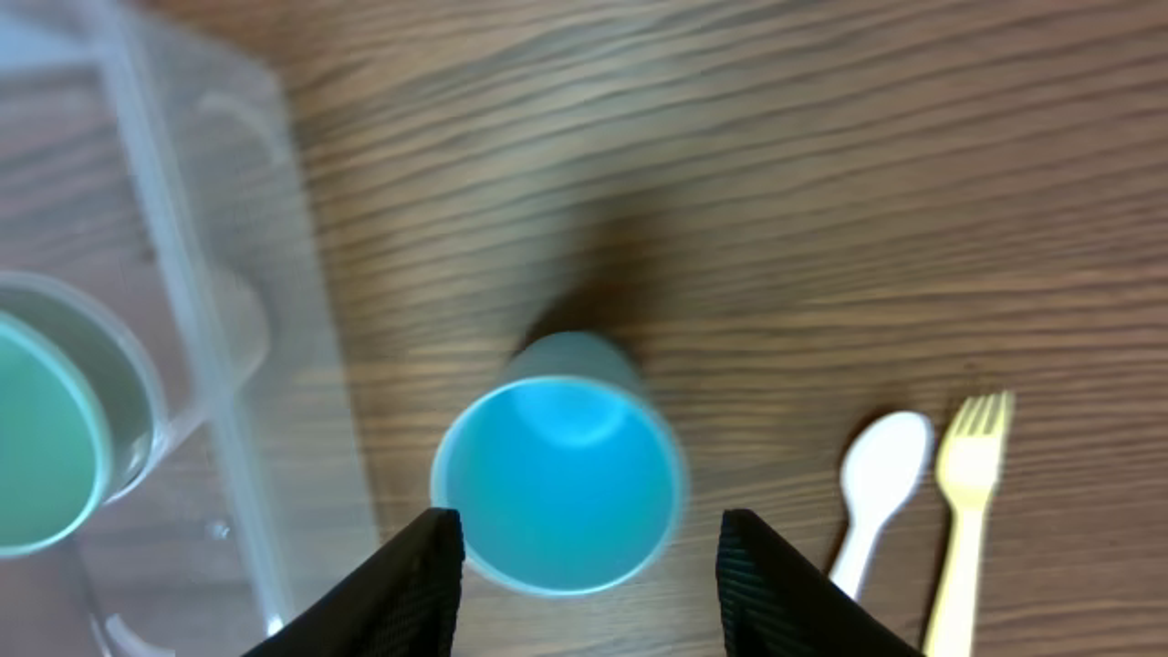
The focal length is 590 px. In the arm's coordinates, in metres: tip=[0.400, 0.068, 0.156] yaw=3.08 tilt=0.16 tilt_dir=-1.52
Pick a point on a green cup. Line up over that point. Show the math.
Green cup: pixel (79, 380)
Going straight down, the gripper lands at: (587, 305)
Offset right in the picture ≈ -0.132 m
Offset up in the picture ≈ 0.004 m
Picture right, in the arm's axes = (cos(yaw), sin(yaw)) = (cos(3.08), sin(3.08)) = (-0.998, 0.062)
Picture up, in the arm's axes = (-sin(yaw), cos(yaw)) = (-0.062, -0.998)
Move = offset right · picture right + offset up · picture up = -0.132 · (-0.998, 0.062) + 0.004 · (-0.062, -0.998) = (0.131, -0.012) m
New position = tip + move = (0.400, 0.068) + (0.131, -0.012) = (0.531, 0.056) m
Length of the move = √(0.131² + (-0.012)²) = 0.132 m
Already lined up (within 0.02 m)? 0.132 ≥ 0.02, so no
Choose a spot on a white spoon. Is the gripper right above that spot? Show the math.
White spoon: pixel (889, 449)
Going straight down, the gripper lands at: (587, 305)
Offset right in the picture ≈ 0.129 m
Offset up in the picture ≈ -0.058 m
Picture right, in the arm's axes = (cos(yaw), sin(yaw)) = (cos(3.08), sin(3.08)) = (-0.998, 0.062)
Picture up, in the arm's axes = (-sin(yaw), cos(yaw)) = (-0.062, -0.998)
Move = offset right · picture right + offset up · picture up = 0.129 · (-0.998, 0.062) + (-0.058) · (-0.062, -0.998) = (-0.125, 0.066) m
New position = tip + move = (0.400, 0.068) + (-0.125, 0.066) = (0.275, 0.134) m
Length of the move = √((-0.125)² + 0.066²) = 0.141 m
Lined up (within 0.02 m)? 0.141 ≥ 0.02, so no
